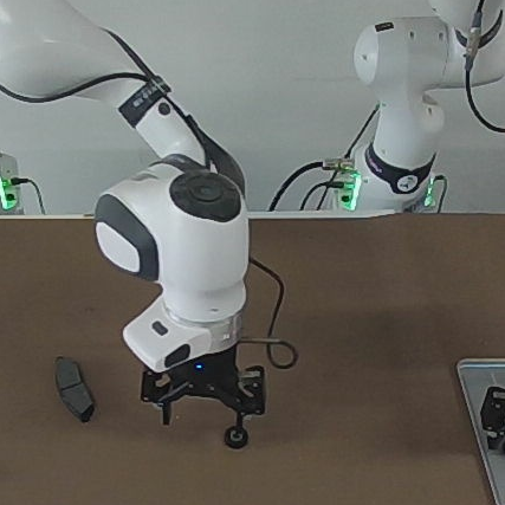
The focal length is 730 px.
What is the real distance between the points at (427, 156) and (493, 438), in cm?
58.4
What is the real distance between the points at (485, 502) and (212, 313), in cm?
47.9
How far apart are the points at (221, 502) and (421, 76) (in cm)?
73.5
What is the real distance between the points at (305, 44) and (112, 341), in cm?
100.2
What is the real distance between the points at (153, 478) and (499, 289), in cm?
63.7
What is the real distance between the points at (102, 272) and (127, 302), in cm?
7.6
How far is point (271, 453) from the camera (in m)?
0.984
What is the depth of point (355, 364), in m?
1.071
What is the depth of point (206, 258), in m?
0.681
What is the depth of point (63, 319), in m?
1.108
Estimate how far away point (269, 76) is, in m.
1.754
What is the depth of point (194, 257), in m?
0.683
